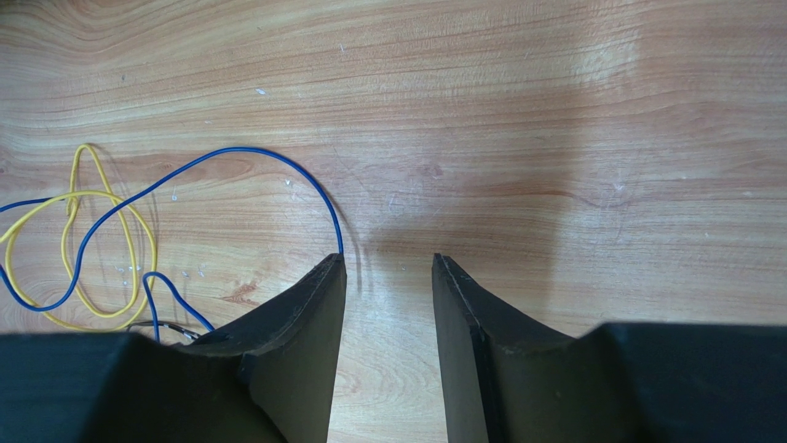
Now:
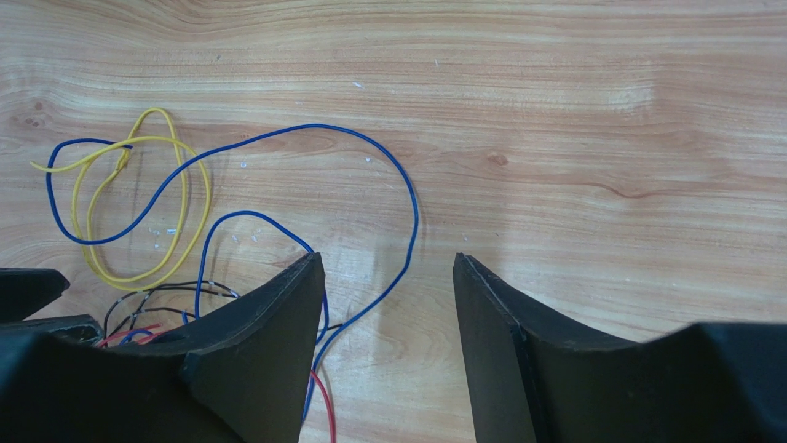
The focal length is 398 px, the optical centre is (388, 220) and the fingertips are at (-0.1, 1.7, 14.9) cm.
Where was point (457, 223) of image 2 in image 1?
[391, 250]
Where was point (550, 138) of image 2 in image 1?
[493, 134]
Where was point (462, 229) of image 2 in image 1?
[398, 258]
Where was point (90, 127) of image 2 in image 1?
[41, 170]
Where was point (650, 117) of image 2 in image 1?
[634, 87]
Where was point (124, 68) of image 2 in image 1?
[49, 103]
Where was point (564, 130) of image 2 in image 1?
[511, 122]
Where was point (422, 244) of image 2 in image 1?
[358, 276]
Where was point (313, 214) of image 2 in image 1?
[247, 246]
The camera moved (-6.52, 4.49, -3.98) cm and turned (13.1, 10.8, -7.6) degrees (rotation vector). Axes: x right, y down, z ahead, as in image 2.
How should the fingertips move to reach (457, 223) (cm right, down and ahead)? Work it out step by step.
In image 1: (391, 250)
Lens distortion: small
Without the rotation = (391, 250) rotated by (-13.1, -10.8, 7.6) degrees = (303, 341)
Parallax in x = 303 − 457 = -154 px
Pixels from centre = 303 − 388 = -85 px
Depth = (focal length × move right − pixels from centre × move ahead) / parallax = (398 × (-6.52) − (-85) × (-3.98)) / (-154) = (-2594.96 − 338.3) / (-154) = -2933.26 / (-154) = 19.0 cm
Right of the camera = (x − centre x) × depth / focal length = (457 − 388) × 19.0 / 398 = 3.3 cm
Down from the camera = (y − centre y) × depth / focal length = (223 − 220) × 19.0 / 398 = 0.1 cm
Offset = (right, down, depth) − fingertips = (3.3, 0.1, 19.0) − (-0.1, 1.7, 14.9) = (3.4, -1.6, 4.1) cm
Would the fingertips close on that exact spot? no
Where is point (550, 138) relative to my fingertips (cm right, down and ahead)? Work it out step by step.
In image 1: (493, 134)
Lens distortion: small
Without the rotation = (493, 134) rotated by (-13.1, -10.8, 7.6) degrees = (418, 237)
Parallax in x = 418 − 550 = -132 px
Pixels from centre = 418 − 388 = 30 px
Depth = (focal length × move right − pixels from centre × move ahead) / parallax = (398 × (-6.52) − 30 × (-3.98)) / (-132) = (-2594.96 − (-119.4)) / (-132) = -2475.56 / (-132) = 18.8 cm
Right of the camera = (x − centre x) × depth / focal length = (550 − 388) × 18.8 / 398 = 7.7 cm
Down from the camera = (y − centre y) × depth / focal length = (138 − 220) × 18.8 / 398 = -3.9 cm
Offset = (right, down, depth) − fingertips = (7.7, -3.9, 18.8) − (-0.1, 1.7, 14.9) = (7.8, -5.6, 3.9) cm
Would the fingertips close on that exact spot? no
